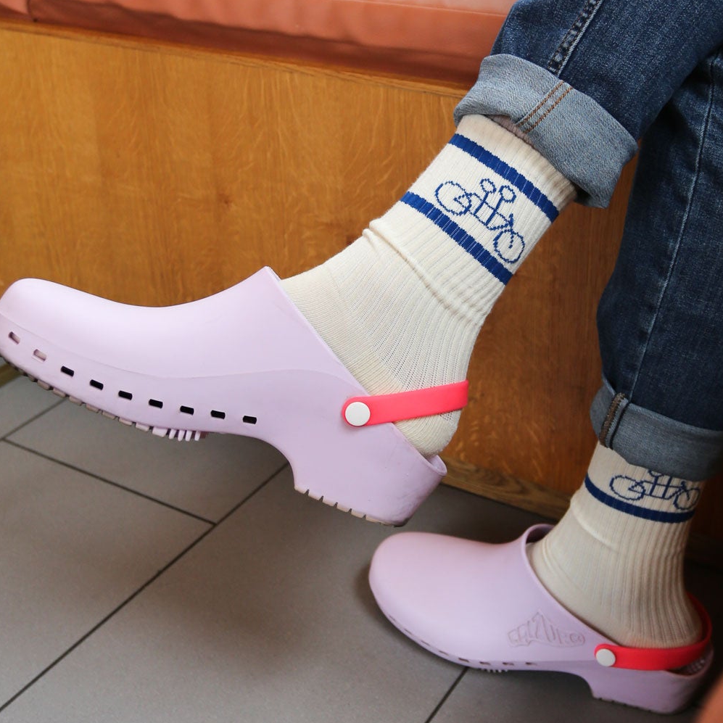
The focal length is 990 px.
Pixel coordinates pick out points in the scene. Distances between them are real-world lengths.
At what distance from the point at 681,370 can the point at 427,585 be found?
292 mm

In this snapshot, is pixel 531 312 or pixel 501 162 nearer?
pixel 501 162

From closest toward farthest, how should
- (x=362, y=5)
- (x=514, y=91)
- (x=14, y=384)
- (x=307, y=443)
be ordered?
1. (x=514, y=91)
2. (x=307, y=443)
3. (x=362, y=5)
4. (x=14, y=384)

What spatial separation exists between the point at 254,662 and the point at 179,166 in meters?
0.47

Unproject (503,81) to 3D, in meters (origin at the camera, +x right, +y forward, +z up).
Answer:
(0.08, 0.55, 0.16)

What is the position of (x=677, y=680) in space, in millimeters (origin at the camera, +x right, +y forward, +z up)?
(235, 737, -237)

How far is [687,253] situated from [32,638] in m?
0.59

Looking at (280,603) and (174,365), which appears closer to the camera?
(174,365)

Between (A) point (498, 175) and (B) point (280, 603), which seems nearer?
(A) point (498, 175)

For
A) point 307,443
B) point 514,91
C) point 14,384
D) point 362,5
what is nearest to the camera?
point 514,91

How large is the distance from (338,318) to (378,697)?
327 mm

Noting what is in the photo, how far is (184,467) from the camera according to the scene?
1.03m

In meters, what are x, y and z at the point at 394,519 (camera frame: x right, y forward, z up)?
(0.02, 0.66, -0.10)

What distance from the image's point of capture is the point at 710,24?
540mm

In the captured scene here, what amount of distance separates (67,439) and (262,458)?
0.22m

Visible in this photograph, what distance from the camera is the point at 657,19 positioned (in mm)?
528

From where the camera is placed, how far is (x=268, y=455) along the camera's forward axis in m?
1.05

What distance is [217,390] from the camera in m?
0.62

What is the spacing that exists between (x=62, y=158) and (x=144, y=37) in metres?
0.18

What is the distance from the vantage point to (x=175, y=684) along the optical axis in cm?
78

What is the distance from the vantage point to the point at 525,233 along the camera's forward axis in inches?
23.0

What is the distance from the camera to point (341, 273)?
603 mm

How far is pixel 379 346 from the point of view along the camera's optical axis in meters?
0.61
